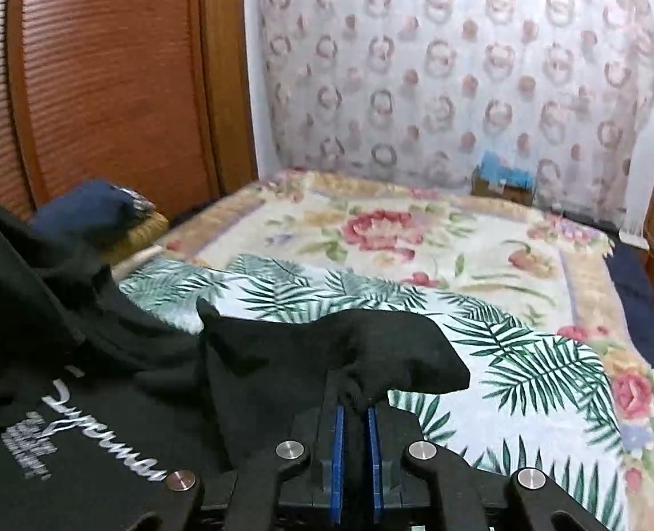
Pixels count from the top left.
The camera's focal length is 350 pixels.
**What's the camera's distance to the palm-leaf sheet at (529, 366) in inches? Digits only.**
9.4

**Which is the more distant of pixel (148, 525) and the floral blanket at (414, 240)?**
floral blanket at (414, 240)

**For this image, determine the depth of pixel (280, 12). (Unit: inches) Digits only.**
69.0

**What is the direct line distance between pixel (280, 12) and the palm-leaf sheet at (529, 366) in inches? Digits only.**
88.4

**Report the depth value at pixel (167, 282). (Unit: inches) Digits only.**
14.8

**please estimate depth for pixel (231, 167)
(Unit: inches) Digits only.**
57.6

